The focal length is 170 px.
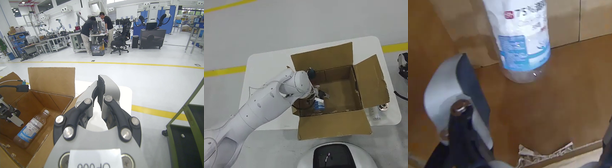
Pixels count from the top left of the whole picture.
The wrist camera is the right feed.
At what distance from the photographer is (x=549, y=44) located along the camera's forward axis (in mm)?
193

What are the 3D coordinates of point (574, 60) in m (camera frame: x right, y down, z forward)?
(0.090, -0.033, 0.228)

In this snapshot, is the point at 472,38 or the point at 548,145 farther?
the point at 472,38

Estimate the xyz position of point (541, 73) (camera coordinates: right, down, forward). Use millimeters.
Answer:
(41, -13, 223)

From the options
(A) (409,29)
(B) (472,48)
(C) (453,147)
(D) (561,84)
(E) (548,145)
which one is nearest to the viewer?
(C) (453,147)

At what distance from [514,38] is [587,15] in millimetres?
129

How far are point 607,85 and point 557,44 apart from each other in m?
0.099

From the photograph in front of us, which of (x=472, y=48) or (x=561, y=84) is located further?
(x=472, y=48)

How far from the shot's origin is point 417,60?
0.151m

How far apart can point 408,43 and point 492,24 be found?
6.8 cm

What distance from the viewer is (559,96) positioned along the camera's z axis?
0.200 metres

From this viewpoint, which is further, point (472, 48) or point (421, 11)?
point (472, 48)

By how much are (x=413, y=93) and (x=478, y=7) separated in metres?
0.119

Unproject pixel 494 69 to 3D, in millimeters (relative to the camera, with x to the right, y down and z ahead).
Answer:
(-21, -20, 257)

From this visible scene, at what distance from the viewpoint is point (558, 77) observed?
8.55 inches

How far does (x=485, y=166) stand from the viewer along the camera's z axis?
0.241 ft

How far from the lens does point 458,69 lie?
10.8 centimetres

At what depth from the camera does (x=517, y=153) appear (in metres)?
0.175

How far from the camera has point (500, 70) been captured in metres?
0.253

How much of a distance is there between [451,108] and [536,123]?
0.113m

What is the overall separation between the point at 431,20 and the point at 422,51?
0.047 metres

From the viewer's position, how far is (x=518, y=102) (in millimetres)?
211

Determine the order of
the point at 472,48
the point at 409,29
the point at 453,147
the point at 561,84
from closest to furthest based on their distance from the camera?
the point at 453,147, the point at 409,29, the point at 561,84, the point at 472,48
